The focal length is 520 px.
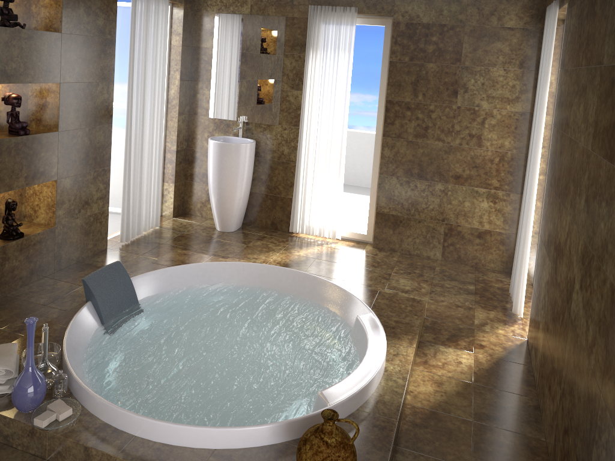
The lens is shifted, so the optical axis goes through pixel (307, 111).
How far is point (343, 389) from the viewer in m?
2.42

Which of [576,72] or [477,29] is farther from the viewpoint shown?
[477,29]

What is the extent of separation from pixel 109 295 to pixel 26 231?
100 centimetres

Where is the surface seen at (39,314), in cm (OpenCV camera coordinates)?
(-169, 128, 328)

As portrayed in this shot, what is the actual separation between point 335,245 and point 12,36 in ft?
10.6

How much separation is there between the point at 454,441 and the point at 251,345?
45.7 inches

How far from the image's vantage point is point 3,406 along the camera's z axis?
2250 mm

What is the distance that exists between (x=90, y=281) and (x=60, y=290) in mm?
699

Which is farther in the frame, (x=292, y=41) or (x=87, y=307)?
(x=292, y=41)

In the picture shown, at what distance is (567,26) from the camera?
3120mm

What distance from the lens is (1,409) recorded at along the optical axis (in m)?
2.24

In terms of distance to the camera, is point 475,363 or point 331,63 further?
point 331,63

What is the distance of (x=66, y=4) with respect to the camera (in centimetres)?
374

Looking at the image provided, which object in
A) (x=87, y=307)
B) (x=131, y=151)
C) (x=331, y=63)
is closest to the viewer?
(x=87, y=307)

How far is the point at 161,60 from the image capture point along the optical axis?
16.0 ft

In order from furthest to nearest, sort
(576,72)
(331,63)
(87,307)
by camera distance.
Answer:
(331,63) → (87,307) → (576,72)

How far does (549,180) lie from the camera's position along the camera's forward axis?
10.4ft

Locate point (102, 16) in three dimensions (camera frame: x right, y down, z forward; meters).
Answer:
(-1.62, -0.75, 4.10)

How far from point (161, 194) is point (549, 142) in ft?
12.3

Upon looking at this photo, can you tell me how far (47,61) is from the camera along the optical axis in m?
3.63

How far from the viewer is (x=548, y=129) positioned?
13.8 feet

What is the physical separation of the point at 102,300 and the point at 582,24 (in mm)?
3098

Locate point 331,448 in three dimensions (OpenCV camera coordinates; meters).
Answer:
(0.09, 1.23, 1.90)
